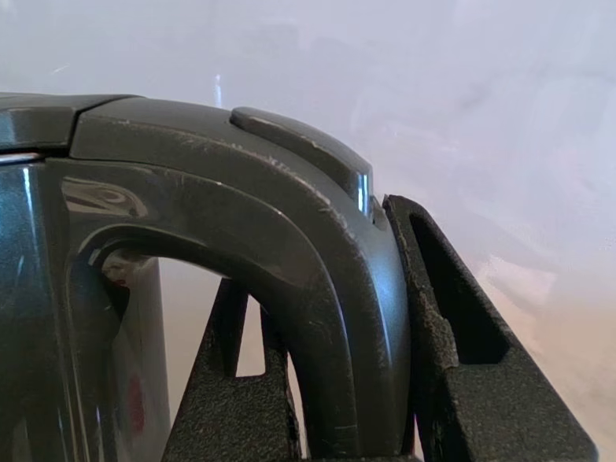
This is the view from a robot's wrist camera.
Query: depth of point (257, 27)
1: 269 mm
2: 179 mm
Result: 1
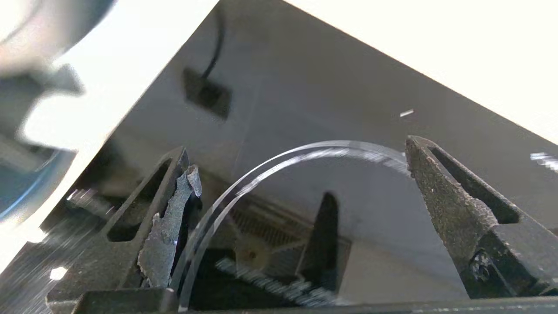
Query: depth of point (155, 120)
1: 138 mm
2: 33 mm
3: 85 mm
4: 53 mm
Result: 1
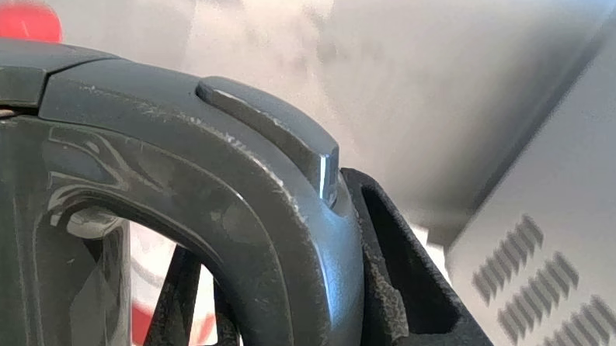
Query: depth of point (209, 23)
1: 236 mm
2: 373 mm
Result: 2
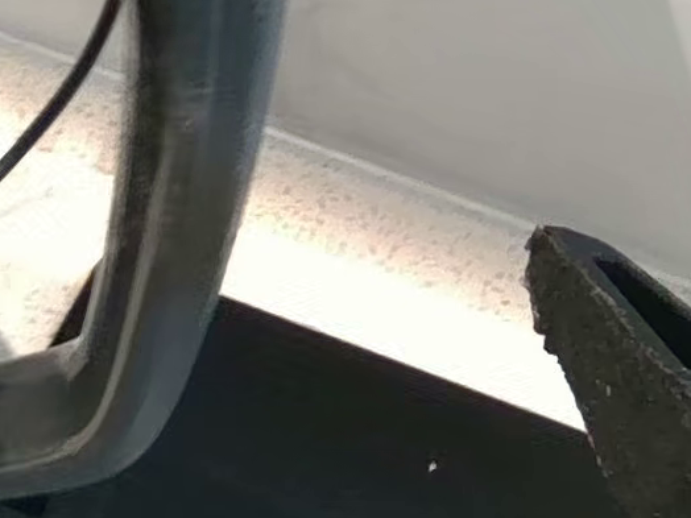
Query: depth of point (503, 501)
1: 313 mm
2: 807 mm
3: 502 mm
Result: 1
